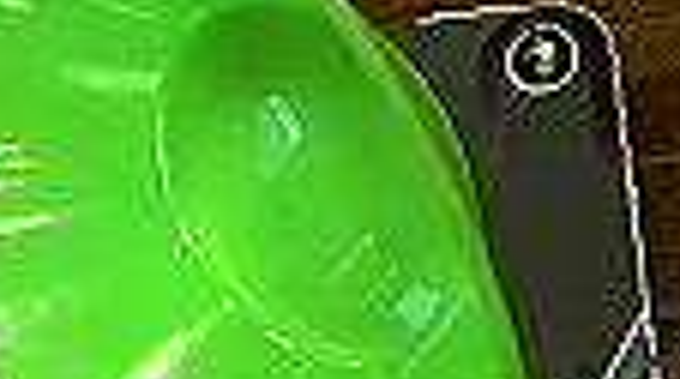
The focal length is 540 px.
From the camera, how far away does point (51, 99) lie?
0.18 metres

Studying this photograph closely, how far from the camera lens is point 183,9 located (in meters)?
0.17

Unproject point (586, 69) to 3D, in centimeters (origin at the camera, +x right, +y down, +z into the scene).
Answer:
(19.3, -9.4, 41.7)

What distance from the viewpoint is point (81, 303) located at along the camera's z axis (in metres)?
0.18

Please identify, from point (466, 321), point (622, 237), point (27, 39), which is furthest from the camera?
point (622, 237)

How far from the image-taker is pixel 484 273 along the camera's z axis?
0.10 metres

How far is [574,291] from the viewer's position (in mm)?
385

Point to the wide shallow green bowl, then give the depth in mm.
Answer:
(183,225), 191 mm

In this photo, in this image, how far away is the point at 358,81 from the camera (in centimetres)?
15.5

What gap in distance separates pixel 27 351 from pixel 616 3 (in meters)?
0.46

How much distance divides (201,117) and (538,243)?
0.30 meters

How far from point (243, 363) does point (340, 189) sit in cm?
6.9

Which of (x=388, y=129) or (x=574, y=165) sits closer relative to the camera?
(x=388, y=129)

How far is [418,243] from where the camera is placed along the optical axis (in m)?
0.16

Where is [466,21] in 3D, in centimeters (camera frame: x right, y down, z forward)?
(10.7, -14.1, 45.9)

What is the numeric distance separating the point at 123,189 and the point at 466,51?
1.112 feet

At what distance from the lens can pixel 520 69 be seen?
429 mm

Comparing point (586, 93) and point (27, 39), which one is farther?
point (586, 93)
